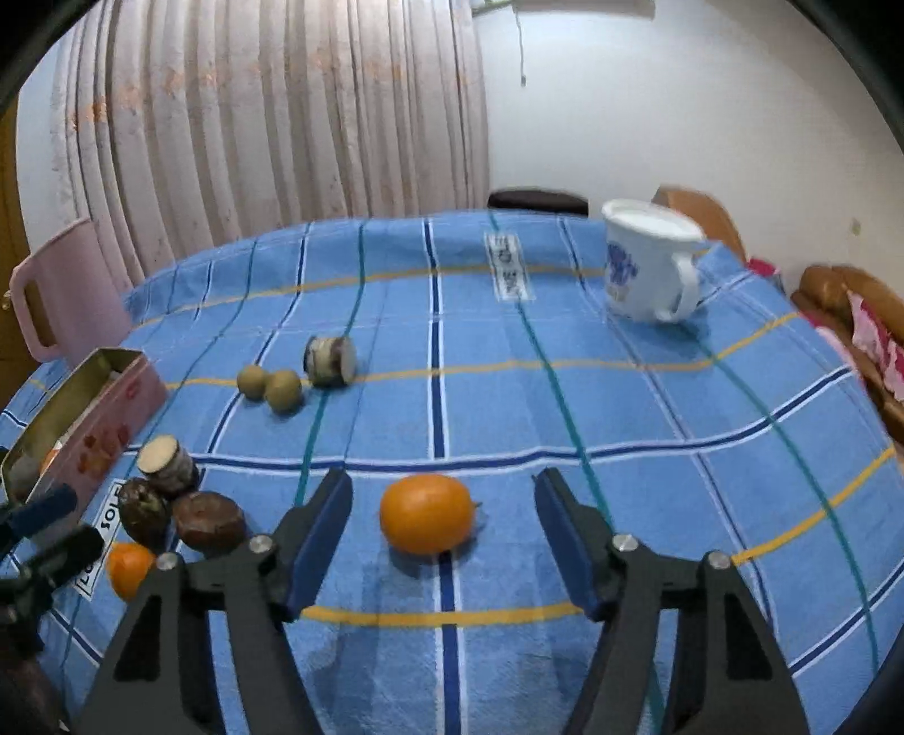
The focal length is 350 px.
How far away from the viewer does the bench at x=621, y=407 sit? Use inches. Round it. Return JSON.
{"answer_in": 8}

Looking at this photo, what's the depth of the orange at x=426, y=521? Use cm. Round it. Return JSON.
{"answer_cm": 13}

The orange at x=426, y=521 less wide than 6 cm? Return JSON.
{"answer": true}

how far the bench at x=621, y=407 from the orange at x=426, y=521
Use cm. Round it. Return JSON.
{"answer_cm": 14}

